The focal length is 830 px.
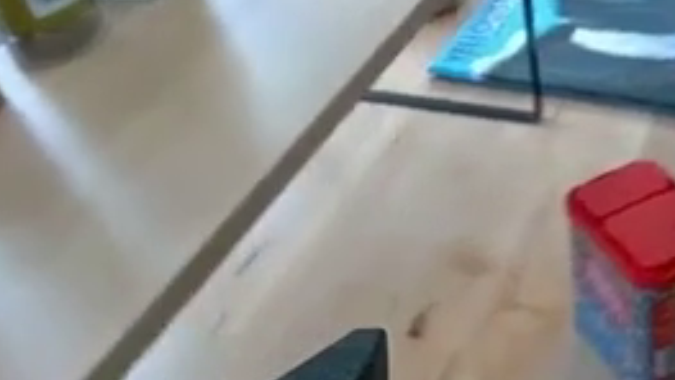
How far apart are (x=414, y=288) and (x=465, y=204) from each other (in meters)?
0.070

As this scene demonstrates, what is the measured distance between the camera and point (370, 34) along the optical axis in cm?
35.7

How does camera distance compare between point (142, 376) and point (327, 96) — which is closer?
point (327, 96)

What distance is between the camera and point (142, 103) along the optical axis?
355mm

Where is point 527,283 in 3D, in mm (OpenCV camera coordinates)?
(99, 49, 422)

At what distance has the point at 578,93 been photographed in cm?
53.7

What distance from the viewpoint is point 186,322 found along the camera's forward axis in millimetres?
462

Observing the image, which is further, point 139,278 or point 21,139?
point 21,139

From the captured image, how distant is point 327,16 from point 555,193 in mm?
179

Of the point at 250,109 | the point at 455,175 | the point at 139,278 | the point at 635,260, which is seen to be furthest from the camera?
the point at 455,175

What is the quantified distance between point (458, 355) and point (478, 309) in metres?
0.031

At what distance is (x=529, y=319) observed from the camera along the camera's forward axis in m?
0.403

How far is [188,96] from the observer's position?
350 millimetres

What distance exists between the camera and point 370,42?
0.351m

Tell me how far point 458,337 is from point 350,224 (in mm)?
113

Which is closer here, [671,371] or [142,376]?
[671,371]

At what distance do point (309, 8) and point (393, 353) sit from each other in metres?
0.169

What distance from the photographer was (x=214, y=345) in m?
0.444

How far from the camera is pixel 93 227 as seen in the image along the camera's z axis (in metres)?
0.296

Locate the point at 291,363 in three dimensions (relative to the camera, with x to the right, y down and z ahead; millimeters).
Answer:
(-22, 87, 422)

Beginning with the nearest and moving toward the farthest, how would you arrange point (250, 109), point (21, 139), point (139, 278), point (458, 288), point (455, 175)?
point (139, 278), point (250, 109), point (21, 139), point (458, 288), point (455, 175)

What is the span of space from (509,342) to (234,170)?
0.565 ft

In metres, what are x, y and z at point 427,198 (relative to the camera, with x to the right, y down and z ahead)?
(0.055, 0.006, 0.495)
